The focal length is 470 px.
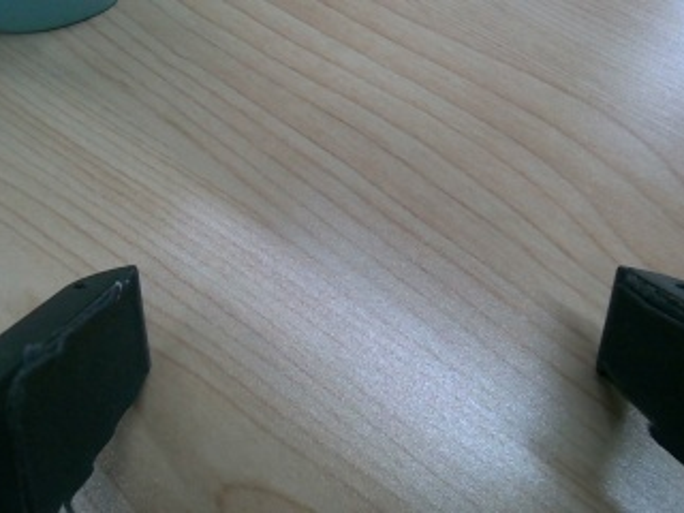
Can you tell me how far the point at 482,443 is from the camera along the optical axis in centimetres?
9.2

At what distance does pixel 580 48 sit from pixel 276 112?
0.094m

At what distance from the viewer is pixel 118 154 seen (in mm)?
121

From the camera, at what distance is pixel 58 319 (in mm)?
64

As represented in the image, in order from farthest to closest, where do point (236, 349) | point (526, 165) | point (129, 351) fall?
1. point (526, 165)
2. point (236, 349)
3. point (129, 351)

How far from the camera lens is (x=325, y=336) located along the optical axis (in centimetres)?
10.0

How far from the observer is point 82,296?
70 mm

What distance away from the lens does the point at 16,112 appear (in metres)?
0.127

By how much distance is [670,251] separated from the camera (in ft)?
0.363

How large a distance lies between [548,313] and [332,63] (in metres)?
0.091

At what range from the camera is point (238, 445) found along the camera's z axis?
3.55 inches

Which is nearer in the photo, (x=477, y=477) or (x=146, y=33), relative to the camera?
(x=477, y=477)

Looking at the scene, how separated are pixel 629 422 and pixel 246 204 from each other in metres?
0.095

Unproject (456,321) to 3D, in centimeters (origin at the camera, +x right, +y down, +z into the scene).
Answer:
(2.5, 1.4, 10.2)

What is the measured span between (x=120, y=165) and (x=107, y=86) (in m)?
0.030

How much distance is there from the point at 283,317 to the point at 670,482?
0.082 m

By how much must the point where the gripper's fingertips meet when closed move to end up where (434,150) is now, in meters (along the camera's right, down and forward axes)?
(0.018, -0.034, 0.010)

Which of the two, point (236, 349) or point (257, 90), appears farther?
point (257, 90)

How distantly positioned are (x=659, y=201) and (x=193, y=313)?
0.116m

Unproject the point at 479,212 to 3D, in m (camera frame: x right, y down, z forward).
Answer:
(0.034, -0.011, 0.114)

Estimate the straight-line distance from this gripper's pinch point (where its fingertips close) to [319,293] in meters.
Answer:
0.014

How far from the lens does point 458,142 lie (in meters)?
0.124

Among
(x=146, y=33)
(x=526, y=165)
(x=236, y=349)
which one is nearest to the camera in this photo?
(x=236, y=349)

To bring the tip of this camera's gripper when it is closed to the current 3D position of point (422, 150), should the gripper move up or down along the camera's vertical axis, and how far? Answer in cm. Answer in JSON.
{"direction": "up", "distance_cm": 3.4}

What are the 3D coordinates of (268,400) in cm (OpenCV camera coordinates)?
(-1.5, 2.9, 9.4)

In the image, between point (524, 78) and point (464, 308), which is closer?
point (464, 308)

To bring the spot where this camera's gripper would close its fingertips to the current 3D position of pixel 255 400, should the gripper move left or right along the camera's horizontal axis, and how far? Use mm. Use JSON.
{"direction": "left", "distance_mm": 24}
